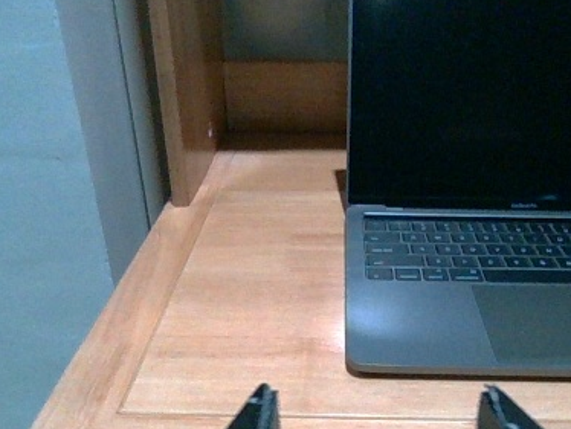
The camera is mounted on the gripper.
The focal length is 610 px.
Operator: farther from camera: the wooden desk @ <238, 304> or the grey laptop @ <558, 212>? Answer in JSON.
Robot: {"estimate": "grey laptop"}
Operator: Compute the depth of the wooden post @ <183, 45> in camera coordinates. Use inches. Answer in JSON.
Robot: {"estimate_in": 20.5}
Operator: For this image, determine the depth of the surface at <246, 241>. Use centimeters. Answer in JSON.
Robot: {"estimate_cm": 48.6}
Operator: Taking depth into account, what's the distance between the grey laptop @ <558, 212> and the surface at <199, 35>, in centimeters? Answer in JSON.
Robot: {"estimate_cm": 35.0}
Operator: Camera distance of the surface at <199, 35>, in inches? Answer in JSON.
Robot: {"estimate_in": 22.5}
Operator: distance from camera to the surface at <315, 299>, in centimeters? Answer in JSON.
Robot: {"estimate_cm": 40.7}
